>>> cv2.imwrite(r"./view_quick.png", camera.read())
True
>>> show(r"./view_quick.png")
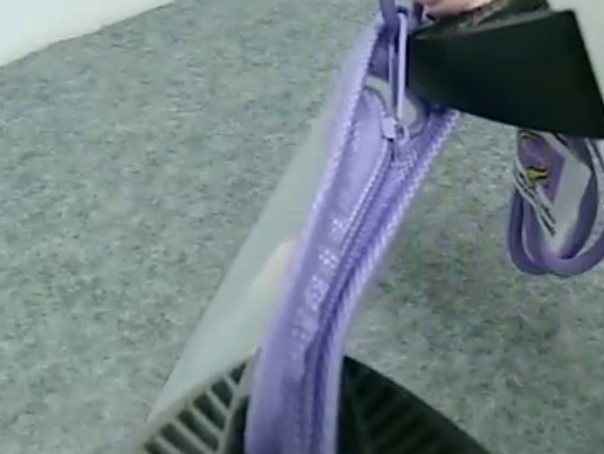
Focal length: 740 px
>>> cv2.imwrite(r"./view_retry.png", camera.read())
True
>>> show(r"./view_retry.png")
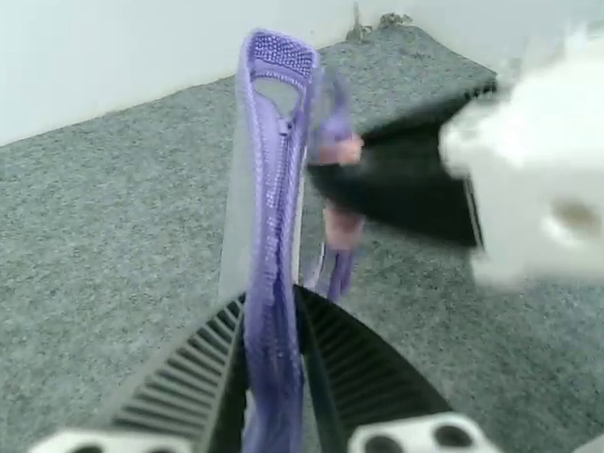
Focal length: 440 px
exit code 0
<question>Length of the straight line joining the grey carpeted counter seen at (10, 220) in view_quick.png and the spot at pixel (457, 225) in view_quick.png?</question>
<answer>~23.9 centimeters</answer>
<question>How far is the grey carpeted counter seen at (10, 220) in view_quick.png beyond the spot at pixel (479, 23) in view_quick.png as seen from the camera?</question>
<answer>~24.3 centimeters</answer>
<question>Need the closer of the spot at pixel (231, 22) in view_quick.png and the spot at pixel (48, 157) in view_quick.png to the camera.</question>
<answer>The spot at pixel (48, 157) in view_quick.png</answer>
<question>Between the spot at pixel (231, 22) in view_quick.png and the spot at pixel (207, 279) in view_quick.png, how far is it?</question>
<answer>~25.4 centimeters</answer>
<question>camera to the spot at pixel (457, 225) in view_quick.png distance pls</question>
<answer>~41.1 centimeters</answer>
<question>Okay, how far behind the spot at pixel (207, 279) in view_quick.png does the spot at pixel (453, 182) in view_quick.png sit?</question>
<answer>~6.3 centimeters</answer>
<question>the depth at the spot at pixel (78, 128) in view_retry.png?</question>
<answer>~45.2 centimeters</answer>
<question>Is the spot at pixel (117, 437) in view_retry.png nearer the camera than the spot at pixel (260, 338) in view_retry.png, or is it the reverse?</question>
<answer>The spot at pixel (117, 437) in view_retry.png</answer>
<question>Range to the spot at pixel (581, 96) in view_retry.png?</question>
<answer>~8.8 centimeters</answer>
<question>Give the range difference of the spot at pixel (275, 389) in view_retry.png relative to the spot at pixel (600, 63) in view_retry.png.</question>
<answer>~2.7 centimeters</answer>
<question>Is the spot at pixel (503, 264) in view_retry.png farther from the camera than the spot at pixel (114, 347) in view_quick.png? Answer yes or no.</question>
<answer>No</answer>
